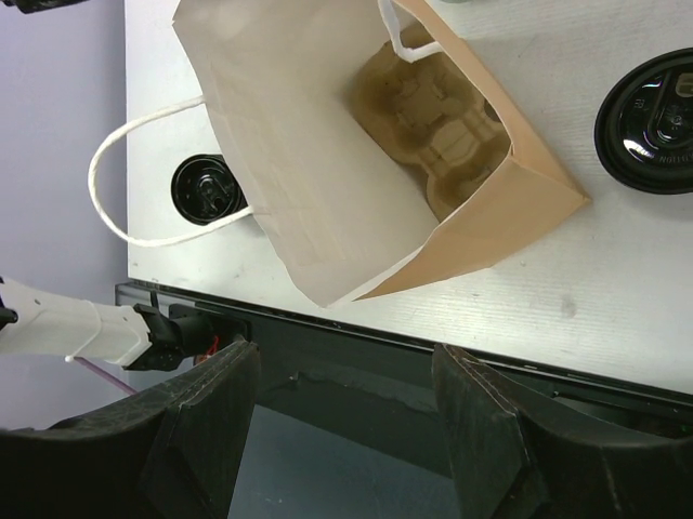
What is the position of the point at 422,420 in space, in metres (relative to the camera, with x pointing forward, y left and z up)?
(0.485, -0.090, -0.185)

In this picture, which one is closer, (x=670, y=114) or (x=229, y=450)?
(x=229, y=450)

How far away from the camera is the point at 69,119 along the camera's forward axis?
76.4cm

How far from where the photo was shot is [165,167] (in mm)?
721

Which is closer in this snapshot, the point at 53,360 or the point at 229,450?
the point at 229,450

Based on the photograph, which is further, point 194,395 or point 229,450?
point 229,450

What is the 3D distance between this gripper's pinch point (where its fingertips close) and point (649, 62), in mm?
261

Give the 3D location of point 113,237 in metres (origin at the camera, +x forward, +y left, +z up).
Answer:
(0.850, 0.464, 0.042)

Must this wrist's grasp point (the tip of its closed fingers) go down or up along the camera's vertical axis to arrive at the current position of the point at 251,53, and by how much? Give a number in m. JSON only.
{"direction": "up", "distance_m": 0.163}

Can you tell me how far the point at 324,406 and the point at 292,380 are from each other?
0.196 feet

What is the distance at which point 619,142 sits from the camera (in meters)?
0.265

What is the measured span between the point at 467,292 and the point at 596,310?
4.60 inches

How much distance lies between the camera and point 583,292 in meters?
0.380

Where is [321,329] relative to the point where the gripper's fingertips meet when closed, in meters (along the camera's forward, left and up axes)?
(0.408, 0.027, -0.074)

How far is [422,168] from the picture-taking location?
1.325 ft

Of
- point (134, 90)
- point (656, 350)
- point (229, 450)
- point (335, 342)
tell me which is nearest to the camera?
point (229, 450)

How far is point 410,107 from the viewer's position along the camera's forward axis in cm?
40.2

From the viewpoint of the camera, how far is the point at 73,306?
1.495 ft

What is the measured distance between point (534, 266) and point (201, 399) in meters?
0.375

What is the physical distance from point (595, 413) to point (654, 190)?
0.259 metres

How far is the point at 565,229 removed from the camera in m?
0.383

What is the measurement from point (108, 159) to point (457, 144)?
2.367 feet

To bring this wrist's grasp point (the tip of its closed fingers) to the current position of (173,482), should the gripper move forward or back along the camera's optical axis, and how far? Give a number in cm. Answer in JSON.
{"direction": "back", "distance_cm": 7.1}

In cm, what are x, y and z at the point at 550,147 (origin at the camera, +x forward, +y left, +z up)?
(38.3, -18.7, 10.0)

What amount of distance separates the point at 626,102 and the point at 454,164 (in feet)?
0.477

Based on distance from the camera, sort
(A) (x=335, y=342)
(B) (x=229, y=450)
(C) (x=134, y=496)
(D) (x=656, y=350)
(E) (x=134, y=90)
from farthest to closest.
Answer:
(E) (x=134, y=90) > (A) (x=335, y=342) > (D) (x=656, y=350) > (B) (x=229, y=450) > (C) (x=134, y=496)

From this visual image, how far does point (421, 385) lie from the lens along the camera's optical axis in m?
0.482
